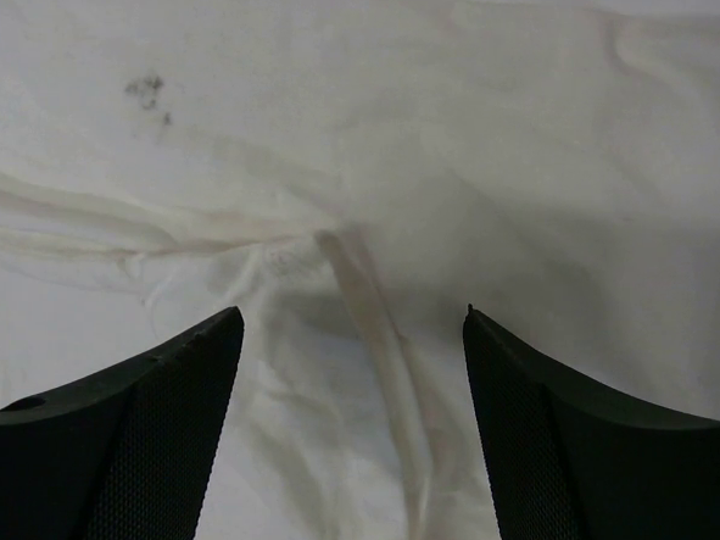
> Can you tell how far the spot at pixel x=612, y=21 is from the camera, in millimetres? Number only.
120
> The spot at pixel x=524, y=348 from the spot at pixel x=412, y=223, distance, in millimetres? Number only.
60
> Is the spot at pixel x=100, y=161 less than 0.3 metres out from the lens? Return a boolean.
true
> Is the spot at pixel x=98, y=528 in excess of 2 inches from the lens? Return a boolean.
true
